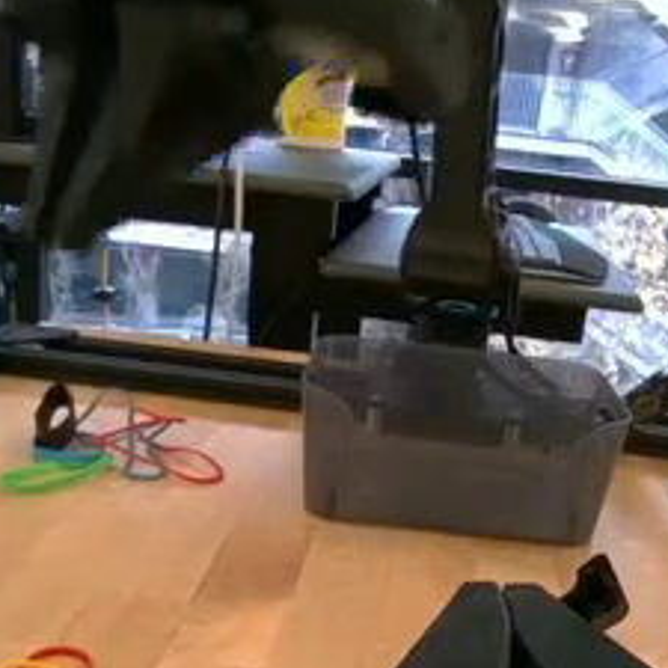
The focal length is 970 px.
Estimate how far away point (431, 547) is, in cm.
55.4
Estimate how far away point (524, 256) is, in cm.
105.8
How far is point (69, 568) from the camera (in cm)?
48.4
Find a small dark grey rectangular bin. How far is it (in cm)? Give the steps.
Pixel: (458, 437)
Opposite edges: (305, 423), (618, 456)
Apparent span = √((618 - 305)² + (456 - 423)²) = 315 px
Physical span ≈ 18.2 cm
Distance from the camera = focal length × physical span / apparent span = 970 × 18.2 / 315 = 56.0 cm
